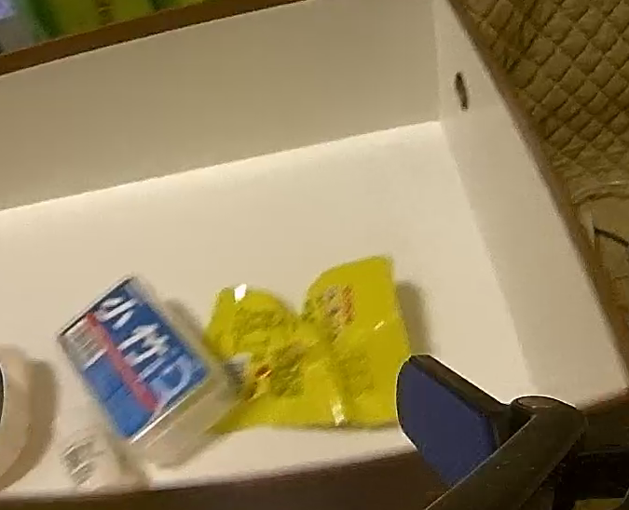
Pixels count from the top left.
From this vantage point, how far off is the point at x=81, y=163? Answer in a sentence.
The depth is 39.9 cm.

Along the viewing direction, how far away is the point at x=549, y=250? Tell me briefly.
Roughly 25.6 cm from the viewpoint.

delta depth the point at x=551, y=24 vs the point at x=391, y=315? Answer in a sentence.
That's about 32.2 cm.

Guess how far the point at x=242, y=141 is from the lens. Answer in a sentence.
That's 40.7 cm.

